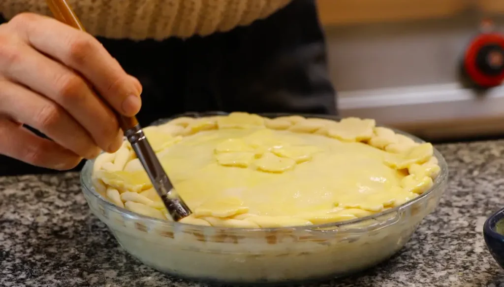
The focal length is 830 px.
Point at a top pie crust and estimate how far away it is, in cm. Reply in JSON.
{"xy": [271, 170], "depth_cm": 60.0}
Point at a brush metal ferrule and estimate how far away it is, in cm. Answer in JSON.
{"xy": [156, 174], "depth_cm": 55.2}
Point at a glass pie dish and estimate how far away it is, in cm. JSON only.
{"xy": [265, 243], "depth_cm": 50.5}
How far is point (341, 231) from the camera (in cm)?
50.8
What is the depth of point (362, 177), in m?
0.59
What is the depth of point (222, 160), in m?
0.62
